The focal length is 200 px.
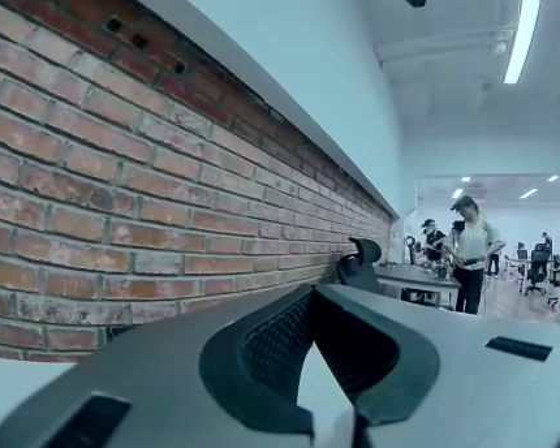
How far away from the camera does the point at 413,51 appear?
1.11 meters

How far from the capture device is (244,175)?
2.004 ft

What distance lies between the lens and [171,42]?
13.91 inches

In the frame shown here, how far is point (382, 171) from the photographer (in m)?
1.46

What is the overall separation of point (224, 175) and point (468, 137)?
3449mm

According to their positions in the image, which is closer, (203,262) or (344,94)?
(203,262)

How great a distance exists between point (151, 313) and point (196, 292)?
0.13 metres

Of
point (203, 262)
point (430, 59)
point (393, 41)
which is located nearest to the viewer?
point (203, 262)

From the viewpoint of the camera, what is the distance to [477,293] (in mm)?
1258

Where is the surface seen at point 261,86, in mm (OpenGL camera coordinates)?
(-71, 401, -501)

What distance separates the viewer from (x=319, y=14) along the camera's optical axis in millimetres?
574

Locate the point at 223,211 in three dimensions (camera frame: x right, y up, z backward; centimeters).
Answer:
(-16.3, 3.3, -57.2)

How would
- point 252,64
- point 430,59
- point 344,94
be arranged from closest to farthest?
point 252,64, point 344,94, point 430,59

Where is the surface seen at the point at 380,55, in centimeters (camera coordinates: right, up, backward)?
(91.4, 160.7, -128.8)

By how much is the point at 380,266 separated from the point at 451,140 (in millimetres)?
2269

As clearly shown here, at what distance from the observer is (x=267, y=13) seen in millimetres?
387

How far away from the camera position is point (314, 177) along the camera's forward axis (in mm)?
916

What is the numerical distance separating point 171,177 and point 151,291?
26.9cm

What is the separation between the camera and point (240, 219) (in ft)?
2.04

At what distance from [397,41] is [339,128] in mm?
1839

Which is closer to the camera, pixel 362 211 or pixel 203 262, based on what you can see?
pixel 203 262

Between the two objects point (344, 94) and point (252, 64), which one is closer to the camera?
point (252, 64)

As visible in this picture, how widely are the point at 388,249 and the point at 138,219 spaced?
110.34 inches
